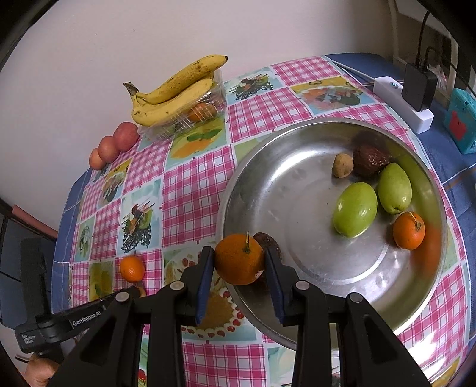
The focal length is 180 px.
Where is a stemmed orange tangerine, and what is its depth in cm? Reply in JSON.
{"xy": [239, 258], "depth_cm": 10.5}
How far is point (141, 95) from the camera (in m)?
0.29
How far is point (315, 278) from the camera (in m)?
0.15
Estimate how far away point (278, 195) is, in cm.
19.7
